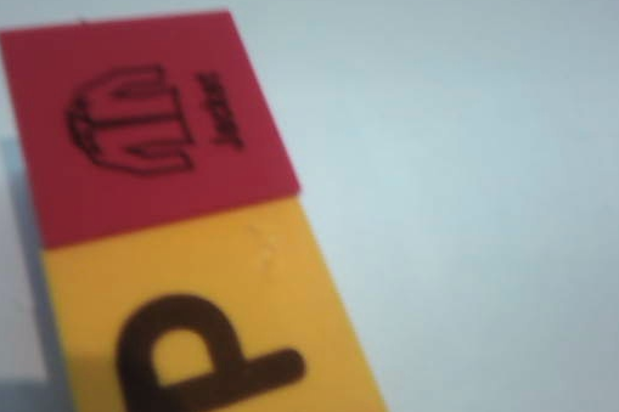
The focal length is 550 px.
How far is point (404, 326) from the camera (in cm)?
16.7
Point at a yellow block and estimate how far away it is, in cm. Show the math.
Location: (245, 269)
Endpoints: (74, 397), (353, 334)
Span in the image = √((353 − 74)² + (397 − 334)²) = 286 px
Real span ≈ 5.1 cm
Distance = focal length × real span / span in the image = 550 × 5.1 / 286 = 9.8 cm
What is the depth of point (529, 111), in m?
0.221
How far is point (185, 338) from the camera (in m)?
0.098
